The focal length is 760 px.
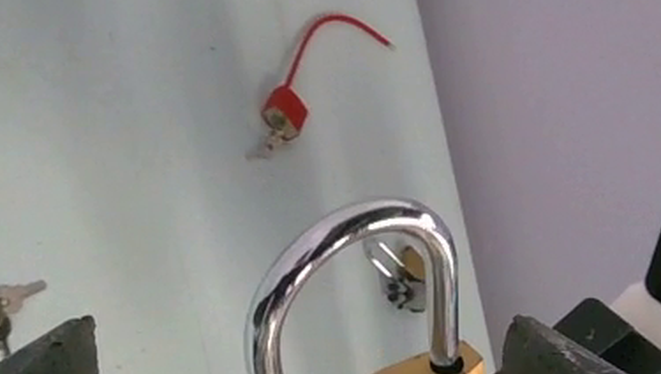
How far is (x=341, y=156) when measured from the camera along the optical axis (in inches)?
26.87

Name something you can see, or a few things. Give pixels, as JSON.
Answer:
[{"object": "red cable lock", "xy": [284, 108]}]

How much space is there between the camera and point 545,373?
0.403 feet

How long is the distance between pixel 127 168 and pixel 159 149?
33mm

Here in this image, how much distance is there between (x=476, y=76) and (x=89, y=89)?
1.828 feet

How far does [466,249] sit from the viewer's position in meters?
0.855

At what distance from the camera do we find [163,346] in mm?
457

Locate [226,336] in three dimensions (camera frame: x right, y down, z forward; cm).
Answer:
(-7.0, 10.0, 50.3)

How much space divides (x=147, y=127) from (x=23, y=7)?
10.3 cm

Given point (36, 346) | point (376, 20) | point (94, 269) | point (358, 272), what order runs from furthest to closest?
1. point (376, 20)
2. point (358, 272)
3. point (94, 269)
4. point (36, 346)

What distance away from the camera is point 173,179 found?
1.657 feet

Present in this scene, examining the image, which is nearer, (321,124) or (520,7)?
(321,124)

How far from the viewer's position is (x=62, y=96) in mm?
448

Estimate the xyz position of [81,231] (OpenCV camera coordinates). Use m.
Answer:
(-0.144, 0.026, 0.433)

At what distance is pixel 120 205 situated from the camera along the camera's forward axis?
46.1 cm

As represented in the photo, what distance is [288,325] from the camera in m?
0.558

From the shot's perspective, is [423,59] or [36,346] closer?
[36,346]

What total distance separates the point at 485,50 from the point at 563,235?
0.238 meters
